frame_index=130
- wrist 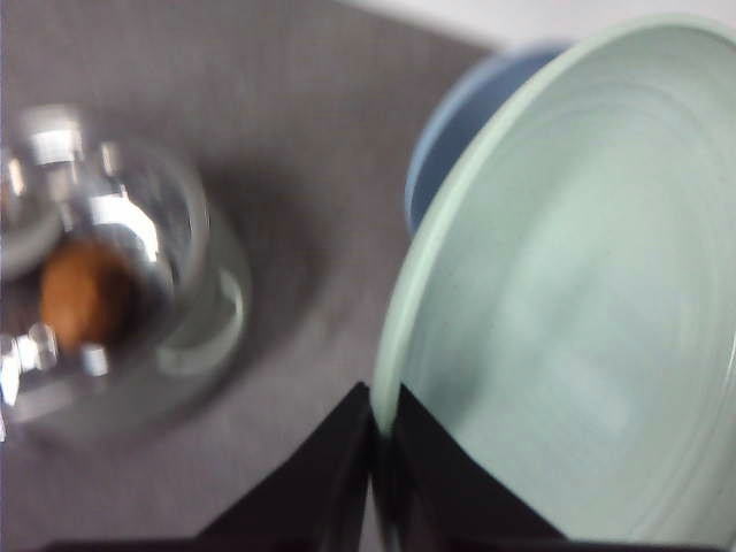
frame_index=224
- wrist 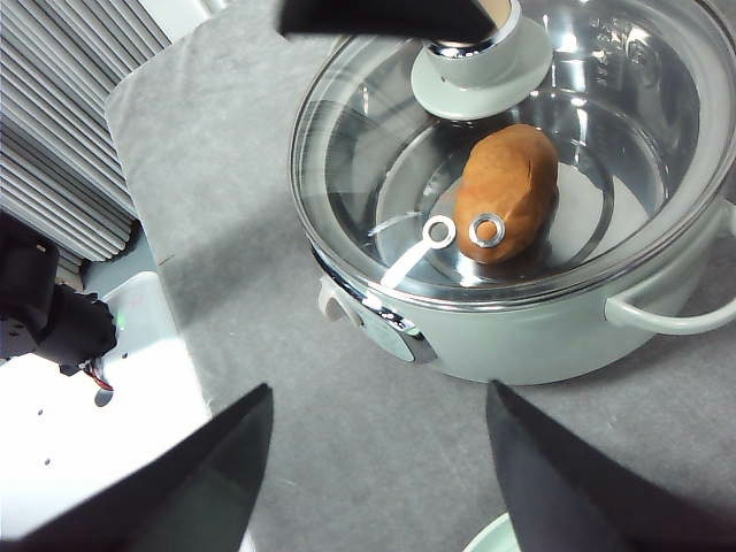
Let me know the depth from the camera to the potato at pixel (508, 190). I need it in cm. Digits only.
30.0
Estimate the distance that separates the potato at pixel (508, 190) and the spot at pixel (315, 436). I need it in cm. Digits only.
22.1
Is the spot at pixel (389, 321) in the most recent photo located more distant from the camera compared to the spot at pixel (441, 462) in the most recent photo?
no
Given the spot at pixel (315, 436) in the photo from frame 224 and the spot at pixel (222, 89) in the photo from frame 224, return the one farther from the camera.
spot at pixel (222, 89) in the photo from frame 224
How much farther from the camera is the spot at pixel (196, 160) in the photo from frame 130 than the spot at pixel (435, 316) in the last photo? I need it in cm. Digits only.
30.1
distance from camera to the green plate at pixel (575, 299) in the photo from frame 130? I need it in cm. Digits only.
17.5
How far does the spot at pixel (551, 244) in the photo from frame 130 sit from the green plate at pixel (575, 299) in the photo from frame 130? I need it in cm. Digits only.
2.4
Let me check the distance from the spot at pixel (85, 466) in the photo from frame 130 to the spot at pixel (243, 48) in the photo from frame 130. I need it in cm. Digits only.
48.0
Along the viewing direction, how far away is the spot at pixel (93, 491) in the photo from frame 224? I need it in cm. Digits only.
41.9
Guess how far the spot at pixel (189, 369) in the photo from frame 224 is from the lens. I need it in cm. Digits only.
44.4
